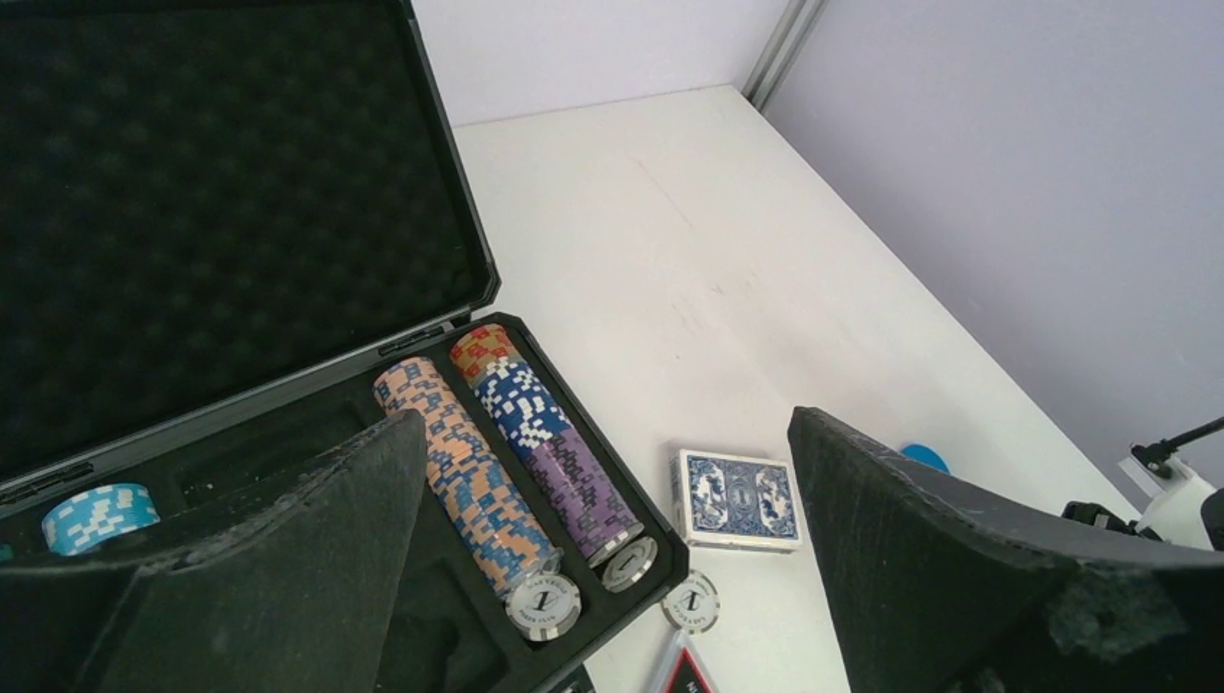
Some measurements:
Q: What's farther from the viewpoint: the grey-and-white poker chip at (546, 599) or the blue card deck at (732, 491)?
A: the blue card deck
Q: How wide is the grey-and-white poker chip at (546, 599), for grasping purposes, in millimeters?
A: approximately 37 millimeters
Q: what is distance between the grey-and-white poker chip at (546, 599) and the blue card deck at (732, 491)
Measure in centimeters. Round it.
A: approximately 16 centimeters
